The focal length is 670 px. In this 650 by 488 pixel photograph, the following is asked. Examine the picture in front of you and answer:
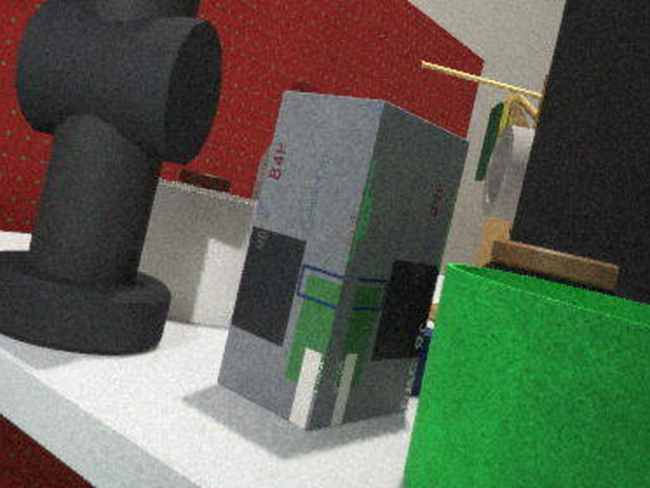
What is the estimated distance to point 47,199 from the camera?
37.2 cm

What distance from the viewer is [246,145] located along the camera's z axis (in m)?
1.111

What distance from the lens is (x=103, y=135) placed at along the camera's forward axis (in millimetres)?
363

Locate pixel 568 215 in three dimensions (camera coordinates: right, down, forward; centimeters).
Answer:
(20.1, -2.5, 57.9)

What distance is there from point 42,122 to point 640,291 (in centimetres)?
50.8

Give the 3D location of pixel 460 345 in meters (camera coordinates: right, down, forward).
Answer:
(0.052, 0.039, 0.268)

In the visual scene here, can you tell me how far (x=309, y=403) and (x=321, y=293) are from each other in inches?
2.09

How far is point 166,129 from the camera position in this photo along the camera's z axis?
1.172ft

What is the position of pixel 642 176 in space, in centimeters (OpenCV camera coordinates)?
(26.9, -5.8, 59.7)

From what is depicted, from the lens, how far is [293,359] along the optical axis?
0.339m

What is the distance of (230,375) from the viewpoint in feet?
1.189

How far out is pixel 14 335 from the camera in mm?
347

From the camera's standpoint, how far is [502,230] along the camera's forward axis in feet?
6.274

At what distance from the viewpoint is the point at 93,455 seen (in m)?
0.284
